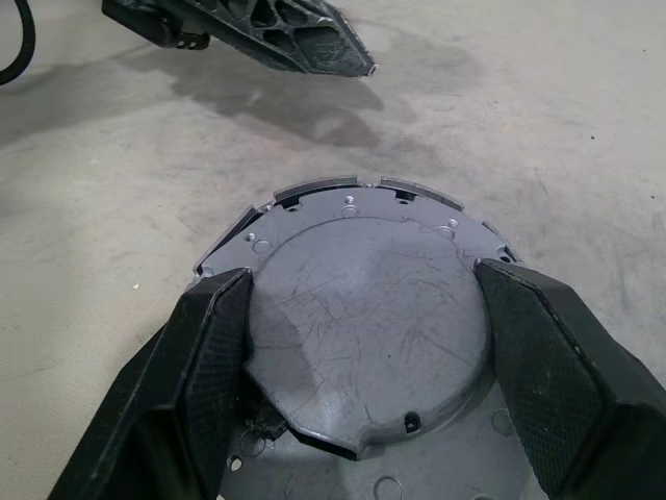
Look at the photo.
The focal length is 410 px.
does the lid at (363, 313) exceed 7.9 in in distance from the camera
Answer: no
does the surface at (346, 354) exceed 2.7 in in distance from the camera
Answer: yes
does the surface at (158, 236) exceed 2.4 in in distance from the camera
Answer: yes
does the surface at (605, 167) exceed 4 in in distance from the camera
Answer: yes
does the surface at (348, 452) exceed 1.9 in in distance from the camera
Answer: yes
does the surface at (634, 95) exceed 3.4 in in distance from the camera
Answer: yes
